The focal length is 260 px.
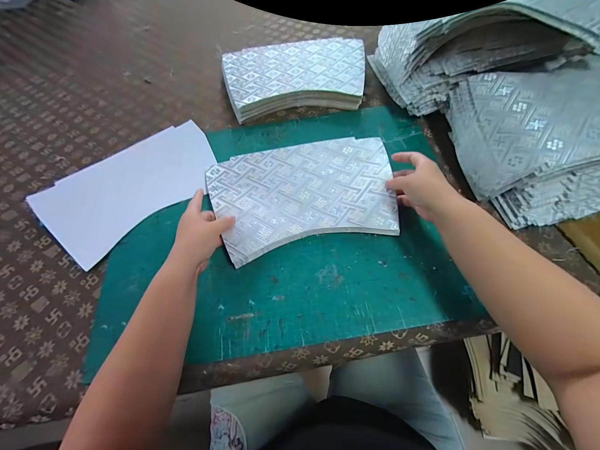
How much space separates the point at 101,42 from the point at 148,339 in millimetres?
957

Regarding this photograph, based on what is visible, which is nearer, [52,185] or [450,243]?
[450,243]

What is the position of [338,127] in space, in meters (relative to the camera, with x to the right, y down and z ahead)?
(0.080, -0.206, 0.554)

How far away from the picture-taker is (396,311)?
36.4 centimetres

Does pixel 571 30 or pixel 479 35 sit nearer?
pixel 571 30

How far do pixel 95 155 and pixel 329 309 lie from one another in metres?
0.580

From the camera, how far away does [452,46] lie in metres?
0.472

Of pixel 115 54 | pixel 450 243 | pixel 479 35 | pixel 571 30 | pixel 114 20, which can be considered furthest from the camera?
pixel 114 20

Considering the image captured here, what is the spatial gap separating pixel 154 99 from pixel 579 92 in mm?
837

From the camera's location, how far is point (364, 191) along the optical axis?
17.48 inches

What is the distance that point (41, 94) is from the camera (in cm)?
68.3

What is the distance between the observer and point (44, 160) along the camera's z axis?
0.561 meters

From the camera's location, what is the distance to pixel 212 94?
2.106ft

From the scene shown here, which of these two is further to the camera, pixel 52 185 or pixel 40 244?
pixel 52 185

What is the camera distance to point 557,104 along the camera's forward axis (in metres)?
0.405

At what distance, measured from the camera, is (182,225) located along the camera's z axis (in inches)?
14.48

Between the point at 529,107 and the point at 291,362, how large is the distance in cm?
52.5

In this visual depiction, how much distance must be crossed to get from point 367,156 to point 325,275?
0.238 m

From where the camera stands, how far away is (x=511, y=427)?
75.5cm

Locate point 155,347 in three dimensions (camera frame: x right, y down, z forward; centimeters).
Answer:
(-15.9, 13.5, 29.0)

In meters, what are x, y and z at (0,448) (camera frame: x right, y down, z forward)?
(-1.195, 0.890, 1.048)

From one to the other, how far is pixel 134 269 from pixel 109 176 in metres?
0.208

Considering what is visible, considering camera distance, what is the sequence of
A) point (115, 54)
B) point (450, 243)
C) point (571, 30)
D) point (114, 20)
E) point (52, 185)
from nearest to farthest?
point (450, 243) → point (571, 30) → point (52, 185) → point (115, 54) → point (114, 20)
